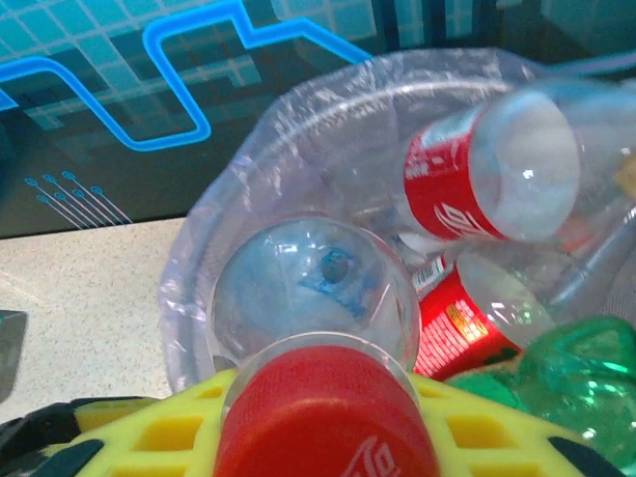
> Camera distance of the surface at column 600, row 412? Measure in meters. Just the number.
0.116
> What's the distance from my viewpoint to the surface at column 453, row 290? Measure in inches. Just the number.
7.8
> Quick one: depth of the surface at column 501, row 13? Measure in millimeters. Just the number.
362
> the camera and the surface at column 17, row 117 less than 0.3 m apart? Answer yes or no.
No.
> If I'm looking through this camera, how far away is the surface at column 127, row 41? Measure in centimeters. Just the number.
41.3
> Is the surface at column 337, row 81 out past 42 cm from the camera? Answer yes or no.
No.
